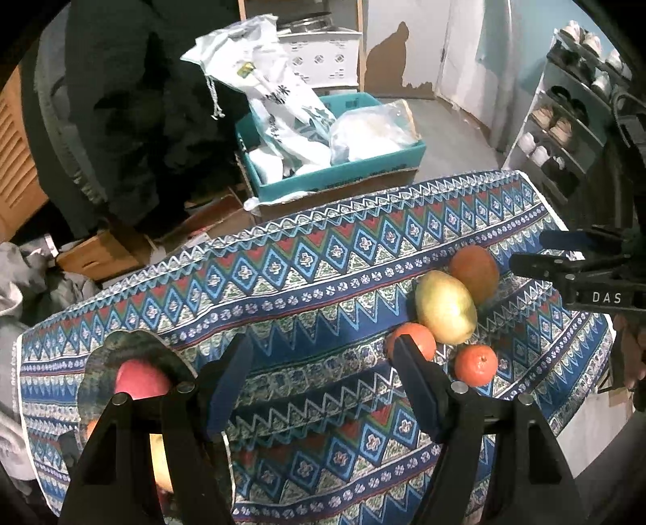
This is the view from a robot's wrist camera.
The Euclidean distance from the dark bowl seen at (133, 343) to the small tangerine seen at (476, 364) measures 34.8 cm.
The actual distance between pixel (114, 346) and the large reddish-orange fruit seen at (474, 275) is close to 40.1 cm.
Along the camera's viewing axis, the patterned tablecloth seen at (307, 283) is 26.7 cm out.
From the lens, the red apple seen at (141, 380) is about 16.8 cm away.
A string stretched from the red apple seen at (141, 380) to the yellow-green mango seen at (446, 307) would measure 29.0 cm.
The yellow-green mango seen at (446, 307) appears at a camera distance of 20.4 cm.
